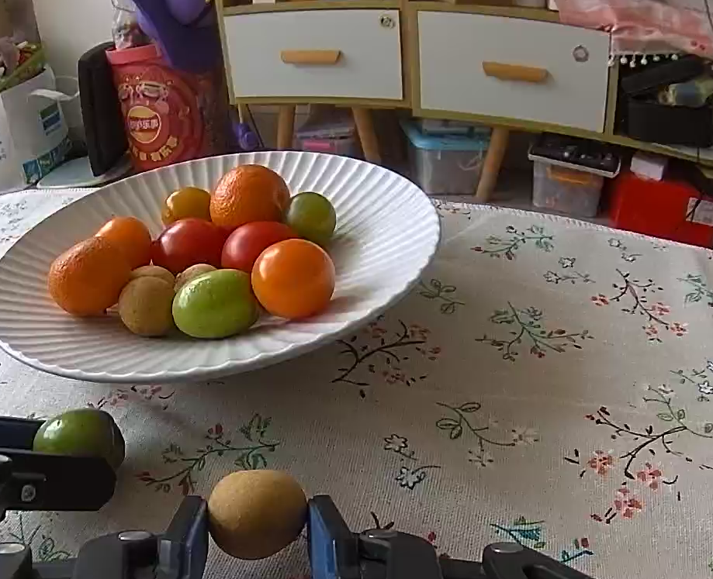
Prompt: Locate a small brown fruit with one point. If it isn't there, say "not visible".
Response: (256, 511)

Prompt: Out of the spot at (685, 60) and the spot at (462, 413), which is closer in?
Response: spot at (462, 413)

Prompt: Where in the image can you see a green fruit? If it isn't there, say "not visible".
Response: (75, 432)

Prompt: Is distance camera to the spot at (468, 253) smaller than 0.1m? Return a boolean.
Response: false

